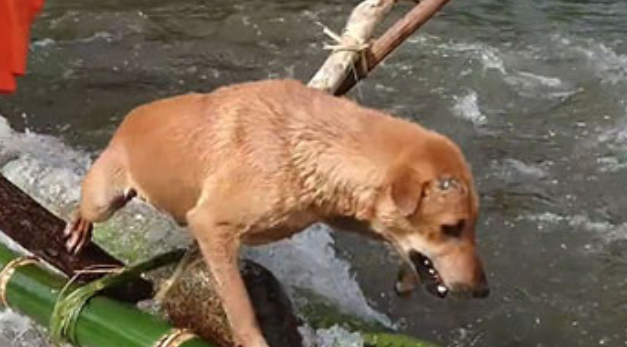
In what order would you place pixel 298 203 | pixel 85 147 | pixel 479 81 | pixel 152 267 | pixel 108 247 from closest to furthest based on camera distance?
pixel 298 203, pixel 152 267, pixel 108 247, pixel 85 147, pixel 479 81

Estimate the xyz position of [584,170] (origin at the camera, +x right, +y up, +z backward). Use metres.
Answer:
(1.42, 0.01, -6.13)

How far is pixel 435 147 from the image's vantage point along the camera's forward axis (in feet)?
9.98

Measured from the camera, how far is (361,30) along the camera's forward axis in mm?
4579

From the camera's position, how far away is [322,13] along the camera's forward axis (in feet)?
33.4

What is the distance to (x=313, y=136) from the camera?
10.5ft

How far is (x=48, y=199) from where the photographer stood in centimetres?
507

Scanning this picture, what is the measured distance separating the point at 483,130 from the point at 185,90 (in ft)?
6.48

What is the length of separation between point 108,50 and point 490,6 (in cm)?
383

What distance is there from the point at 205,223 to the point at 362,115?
534mm

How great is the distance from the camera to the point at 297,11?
10166 mm

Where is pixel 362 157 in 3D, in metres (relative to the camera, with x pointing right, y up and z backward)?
(0.13, 0.04, -3.13)

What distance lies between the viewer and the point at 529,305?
15.0 ft

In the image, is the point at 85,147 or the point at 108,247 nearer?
the point at 108,247

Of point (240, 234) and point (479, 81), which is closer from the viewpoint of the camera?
point (240, 234)

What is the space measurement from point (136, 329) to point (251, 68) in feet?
15.4

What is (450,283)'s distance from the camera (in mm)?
3062

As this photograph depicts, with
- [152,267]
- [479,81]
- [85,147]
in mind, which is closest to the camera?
[152,267]

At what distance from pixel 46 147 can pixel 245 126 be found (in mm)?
2963

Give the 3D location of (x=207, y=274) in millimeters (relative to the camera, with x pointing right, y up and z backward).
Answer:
(-324, -309, -3525)

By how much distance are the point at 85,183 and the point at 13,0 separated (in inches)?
37.6

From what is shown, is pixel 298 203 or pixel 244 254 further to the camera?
pixel 244 254

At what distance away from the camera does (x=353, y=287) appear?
15.2 feet
